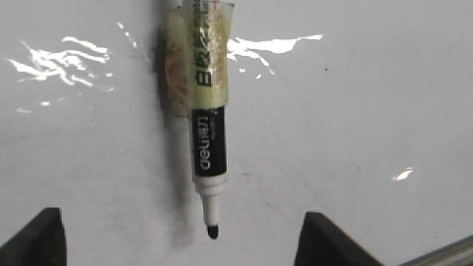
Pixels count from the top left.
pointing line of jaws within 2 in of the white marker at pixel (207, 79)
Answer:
Yes.
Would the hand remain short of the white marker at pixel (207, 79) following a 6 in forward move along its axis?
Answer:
No.
